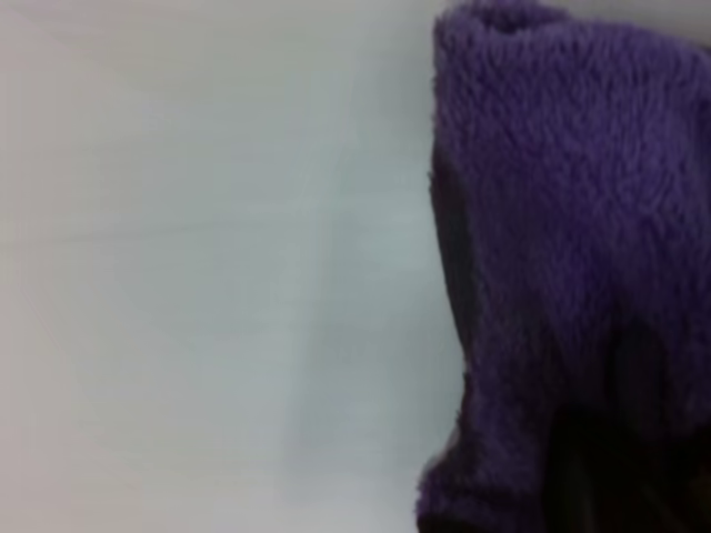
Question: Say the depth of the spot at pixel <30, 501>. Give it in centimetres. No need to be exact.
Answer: 15

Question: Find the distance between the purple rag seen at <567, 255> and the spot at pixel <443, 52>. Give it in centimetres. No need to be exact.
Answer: 4

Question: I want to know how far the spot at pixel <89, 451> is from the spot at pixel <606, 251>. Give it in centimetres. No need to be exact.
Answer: 11

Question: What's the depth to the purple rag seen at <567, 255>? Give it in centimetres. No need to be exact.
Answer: 11

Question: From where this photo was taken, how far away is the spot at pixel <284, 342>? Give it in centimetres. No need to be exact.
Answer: 13

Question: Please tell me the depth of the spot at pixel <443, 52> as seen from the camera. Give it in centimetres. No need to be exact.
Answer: 11

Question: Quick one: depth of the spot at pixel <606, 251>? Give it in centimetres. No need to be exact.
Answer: 11

